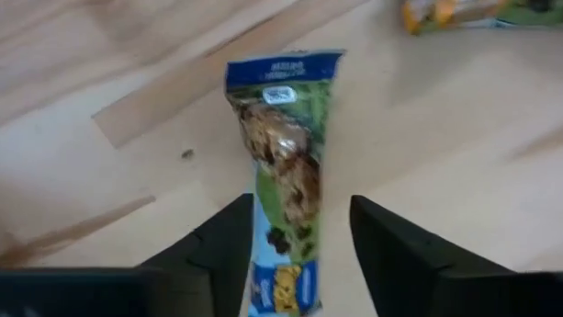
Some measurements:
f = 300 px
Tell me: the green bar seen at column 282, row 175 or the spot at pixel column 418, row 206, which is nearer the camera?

The nearer one is the green bar seen at column 282, row 175.

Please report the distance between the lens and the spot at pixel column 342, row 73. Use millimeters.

About 118 mm.

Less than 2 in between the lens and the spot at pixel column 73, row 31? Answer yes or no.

no

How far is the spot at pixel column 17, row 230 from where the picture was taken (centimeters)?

Looks like 13.0 cm.

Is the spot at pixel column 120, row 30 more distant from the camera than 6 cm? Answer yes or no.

yes

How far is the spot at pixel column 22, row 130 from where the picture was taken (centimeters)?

11.4 cm, roughly.

